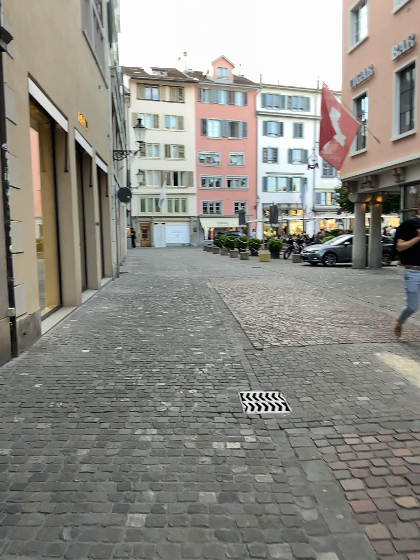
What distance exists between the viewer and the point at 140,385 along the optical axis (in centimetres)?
411

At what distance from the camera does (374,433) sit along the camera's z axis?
10.3 feet

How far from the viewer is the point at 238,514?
2.26 m

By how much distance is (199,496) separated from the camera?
2.39 meters

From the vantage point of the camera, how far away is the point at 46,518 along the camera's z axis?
219 centimetres

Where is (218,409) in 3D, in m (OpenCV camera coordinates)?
(0.07, 1.05, 3.62)

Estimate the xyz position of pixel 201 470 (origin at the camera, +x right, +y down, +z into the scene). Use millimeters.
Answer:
(-45, 1123, 2664)

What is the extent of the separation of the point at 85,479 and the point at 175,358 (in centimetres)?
245

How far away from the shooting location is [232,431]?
323 centimetres

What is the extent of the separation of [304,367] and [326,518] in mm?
2483

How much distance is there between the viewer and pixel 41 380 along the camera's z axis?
4.21m

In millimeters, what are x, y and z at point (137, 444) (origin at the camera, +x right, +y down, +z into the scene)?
(-454, 1085, 2971)

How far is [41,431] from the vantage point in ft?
10.3

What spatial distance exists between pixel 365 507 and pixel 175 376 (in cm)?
237

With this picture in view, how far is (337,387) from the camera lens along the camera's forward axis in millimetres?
4078
